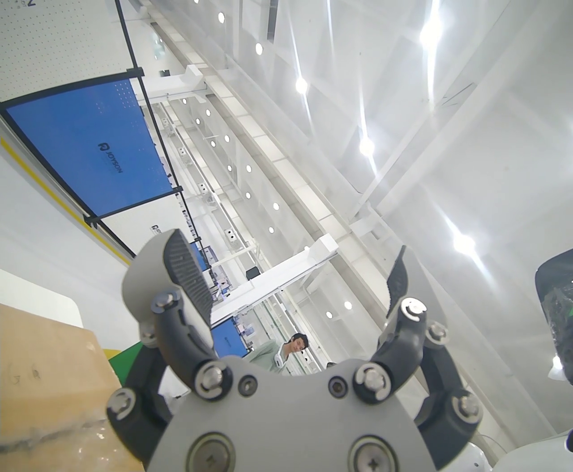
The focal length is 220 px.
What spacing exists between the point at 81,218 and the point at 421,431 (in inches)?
128.36

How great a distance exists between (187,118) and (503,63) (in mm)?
8522

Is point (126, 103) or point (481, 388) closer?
point (126, 103)

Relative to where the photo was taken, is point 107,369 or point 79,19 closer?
point 107,369

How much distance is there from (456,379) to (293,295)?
7.33m

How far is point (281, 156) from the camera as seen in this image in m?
5.85

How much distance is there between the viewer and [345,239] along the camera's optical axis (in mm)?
5023

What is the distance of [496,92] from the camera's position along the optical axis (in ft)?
7.22

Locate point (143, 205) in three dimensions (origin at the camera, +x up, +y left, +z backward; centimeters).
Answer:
(37.7, 185.6, -259.7)

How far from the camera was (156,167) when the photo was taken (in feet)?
7.60

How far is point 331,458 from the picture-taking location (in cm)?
4.8

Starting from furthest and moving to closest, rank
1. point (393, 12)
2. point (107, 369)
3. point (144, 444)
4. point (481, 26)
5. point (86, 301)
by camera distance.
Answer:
1. point (393, 12)
2. point (481, 26)
3. point (86, 301)
4. point (107, 369)
5. point (144, 444)

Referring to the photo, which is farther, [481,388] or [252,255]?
[252,255]

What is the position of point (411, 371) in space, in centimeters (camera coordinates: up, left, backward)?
(-4.3, -3.7, -6.5)

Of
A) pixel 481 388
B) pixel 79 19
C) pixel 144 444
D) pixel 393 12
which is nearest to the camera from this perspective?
pixel 144 444

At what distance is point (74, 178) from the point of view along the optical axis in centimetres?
194.5

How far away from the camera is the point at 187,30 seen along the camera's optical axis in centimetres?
652.9

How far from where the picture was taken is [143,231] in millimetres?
2912

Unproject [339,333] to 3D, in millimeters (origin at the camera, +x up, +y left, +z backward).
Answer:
(-2964, -1432, -6441)

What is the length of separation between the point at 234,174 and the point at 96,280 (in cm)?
621.1

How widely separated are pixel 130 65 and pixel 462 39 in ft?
11.33

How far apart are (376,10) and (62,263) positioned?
4.71m

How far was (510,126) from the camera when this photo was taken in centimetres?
225.2
